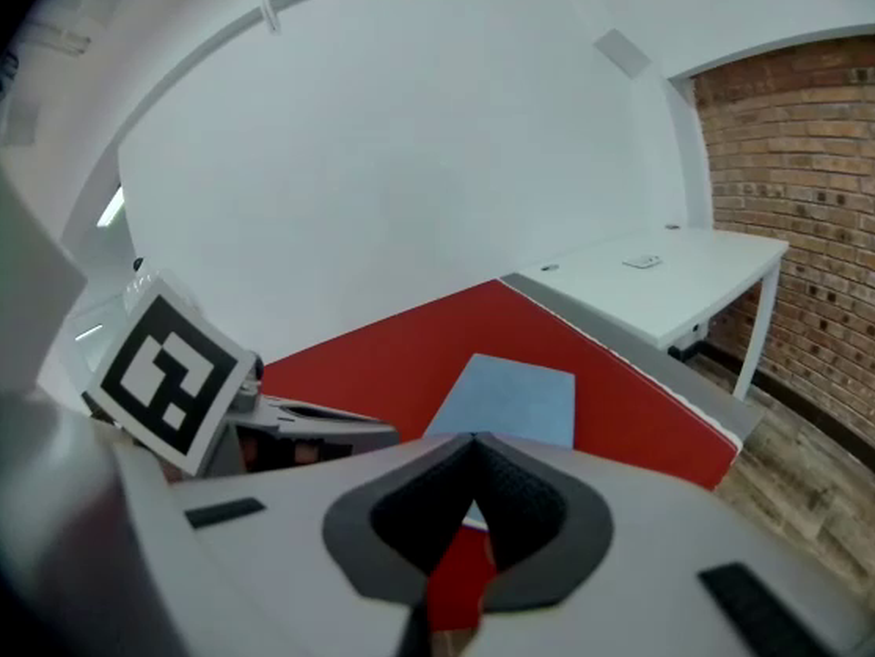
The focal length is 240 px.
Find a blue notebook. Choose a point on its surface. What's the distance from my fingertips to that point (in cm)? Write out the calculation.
Where the fingertips would meet: at (454, 427), depth ≈ 10.7 cm
Blue notebook: at (505, 396), depth ≈ 28.5 cm
Ahead = object depth − fingertip depth = 28.5 − 10.7 = 17.8 cm
Right of the fingertips ≈ 5.2 cm
Down from the fingertips ≈ 4.8 cm
Straight-line distance = √(ahead² + right² + down²) = √(17.8² + 5.2² + 4.8²) = 19.2 cm
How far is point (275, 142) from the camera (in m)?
0.563
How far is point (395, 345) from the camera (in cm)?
60.7
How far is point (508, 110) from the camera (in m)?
0.679
